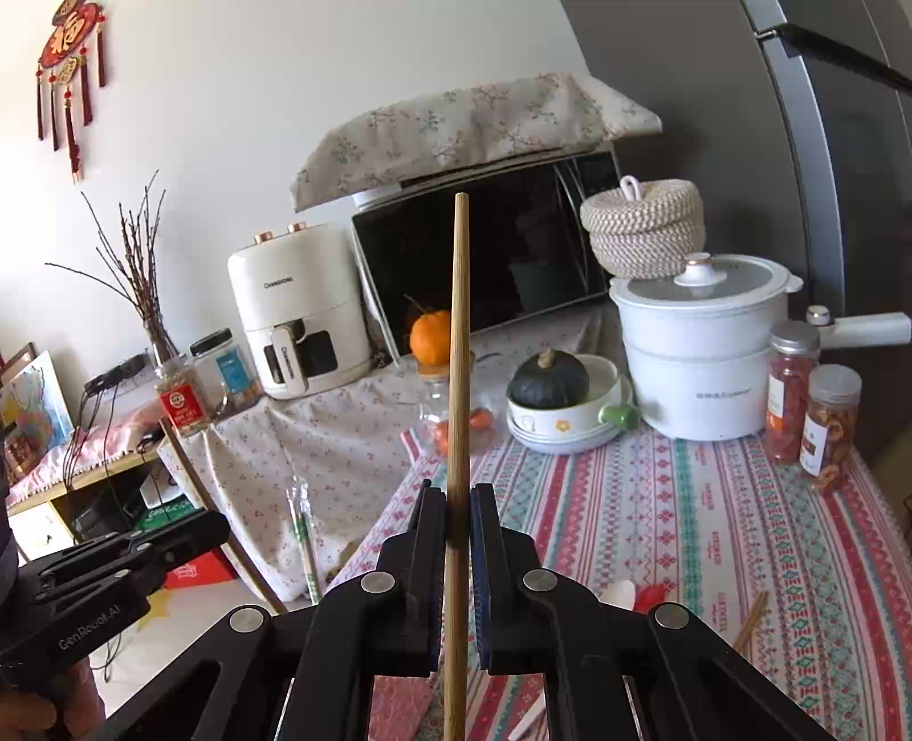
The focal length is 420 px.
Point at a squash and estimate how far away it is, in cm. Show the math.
Pixel: (552, 379)
Edge pixels: (512, 379), (588, 379)
Apparent size = 588 - 512 = 76 px
True size ≈ 10.0 cm
Depth = focal length * true size / apparent size = 420 * 10.0 / 76 = 55.3 cm
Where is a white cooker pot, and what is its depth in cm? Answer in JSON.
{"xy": [698, 328], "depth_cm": 38.3}
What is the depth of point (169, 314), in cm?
88.8
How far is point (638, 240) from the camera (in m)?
0.461
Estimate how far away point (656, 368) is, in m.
0.447
